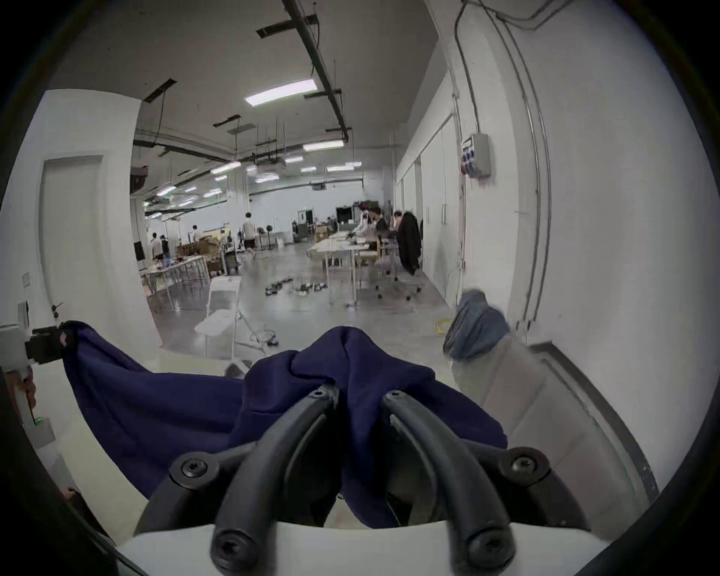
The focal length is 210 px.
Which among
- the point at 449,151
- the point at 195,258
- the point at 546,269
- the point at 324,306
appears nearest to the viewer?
the point at 546,269

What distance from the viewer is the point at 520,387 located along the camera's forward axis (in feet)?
1.18

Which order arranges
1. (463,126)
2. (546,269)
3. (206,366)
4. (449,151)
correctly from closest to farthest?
(206,366) < (546,269) < (463,126) < (449,151)

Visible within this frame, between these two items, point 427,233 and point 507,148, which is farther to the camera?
point 427,233

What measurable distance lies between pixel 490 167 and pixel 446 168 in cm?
107.5

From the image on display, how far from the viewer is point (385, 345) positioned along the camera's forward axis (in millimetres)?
1894

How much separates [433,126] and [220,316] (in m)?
3.53

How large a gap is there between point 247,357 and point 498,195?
254.2 centimetres

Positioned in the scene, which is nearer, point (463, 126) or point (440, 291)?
point (463, 126)

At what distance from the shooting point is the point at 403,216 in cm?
263.4

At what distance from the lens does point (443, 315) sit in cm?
235.1

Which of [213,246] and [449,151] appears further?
[213,246]

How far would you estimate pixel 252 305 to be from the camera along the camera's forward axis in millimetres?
2965

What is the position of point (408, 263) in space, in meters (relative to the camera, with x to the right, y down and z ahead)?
(0.606, -0.328, 2.638)

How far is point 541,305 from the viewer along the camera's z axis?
1.27m

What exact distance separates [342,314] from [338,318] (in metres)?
0.10

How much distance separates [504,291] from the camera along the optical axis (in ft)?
4.45

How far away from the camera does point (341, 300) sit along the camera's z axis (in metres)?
2.94

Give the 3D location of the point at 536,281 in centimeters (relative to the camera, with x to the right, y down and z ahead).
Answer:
(129.5, -5.6, 122.0)

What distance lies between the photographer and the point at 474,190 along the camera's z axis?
1666mm

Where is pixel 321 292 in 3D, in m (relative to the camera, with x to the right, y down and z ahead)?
(-0.593, 0.057, 3.276)

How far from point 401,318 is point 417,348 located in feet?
1.91

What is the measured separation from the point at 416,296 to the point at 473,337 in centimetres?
241.2
